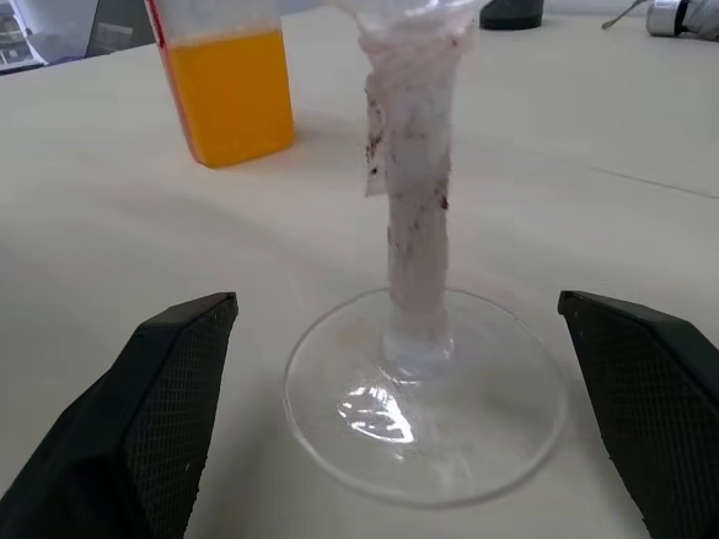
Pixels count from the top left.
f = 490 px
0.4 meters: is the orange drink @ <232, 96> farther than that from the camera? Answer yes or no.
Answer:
no
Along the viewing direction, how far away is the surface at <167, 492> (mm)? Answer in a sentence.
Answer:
Measured from the camera, the surface at <167, 492> is 66 millimeters away.
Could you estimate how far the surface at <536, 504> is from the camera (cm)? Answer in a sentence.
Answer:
From the lens, the surface at <536, 504> is about 9 centimeters away.
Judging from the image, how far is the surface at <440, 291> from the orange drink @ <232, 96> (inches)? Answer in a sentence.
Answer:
A straight line from the surface at <440, 291> to the orange drink @ <232, 96> would be 7 inches long.
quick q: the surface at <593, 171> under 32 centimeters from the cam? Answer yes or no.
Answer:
yes
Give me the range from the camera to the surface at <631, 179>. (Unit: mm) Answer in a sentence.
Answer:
Looking through the camera, the surface at <631, 179> is about 204 millimeters away.
